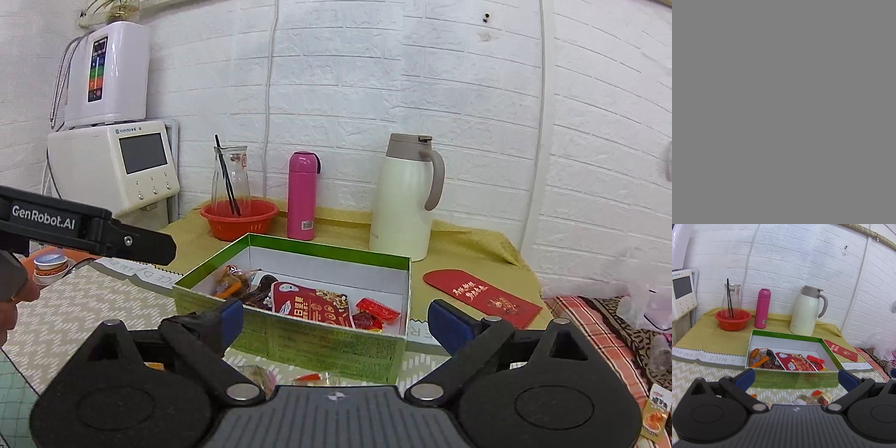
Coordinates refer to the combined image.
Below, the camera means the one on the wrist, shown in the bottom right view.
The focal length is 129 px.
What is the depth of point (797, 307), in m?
0.65
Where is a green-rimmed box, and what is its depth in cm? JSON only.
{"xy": [786, 335], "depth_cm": 48.8}
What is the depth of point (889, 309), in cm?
89.6
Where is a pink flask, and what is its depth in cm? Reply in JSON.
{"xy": [762, 308], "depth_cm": 59.7}
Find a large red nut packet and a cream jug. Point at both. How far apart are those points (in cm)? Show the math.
Large red nut packet: pixel (795, 362), depth ≈ 39.3 cm
Cream jug: pixel (807, 311), depth ≈ 62.7 cm
Offset in the image plane ≈ 21.4 cm
Depth offset = 62.7 − 39.3 = 23.4 cm
Straight-line distance = √(offset in the image plane² + depth offset²) = √(21.4² + 23.4²) = 31.7 cm
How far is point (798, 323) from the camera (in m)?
0.66
